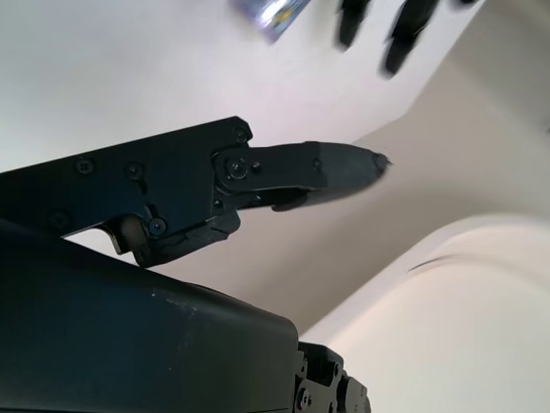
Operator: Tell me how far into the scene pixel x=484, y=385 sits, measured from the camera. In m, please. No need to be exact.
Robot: It's about 0.68m away.
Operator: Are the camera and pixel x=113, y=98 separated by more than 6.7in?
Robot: Yep.
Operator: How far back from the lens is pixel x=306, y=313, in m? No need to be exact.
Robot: 0.81m, roughly.
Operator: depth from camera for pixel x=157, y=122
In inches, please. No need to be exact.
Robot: Approximately 16in.
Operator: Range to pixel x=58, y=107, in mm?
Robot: It's 317mm away.
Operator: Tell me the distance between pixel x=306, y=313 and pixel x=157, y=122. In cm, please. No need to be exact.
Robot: My estimate is 54cm.
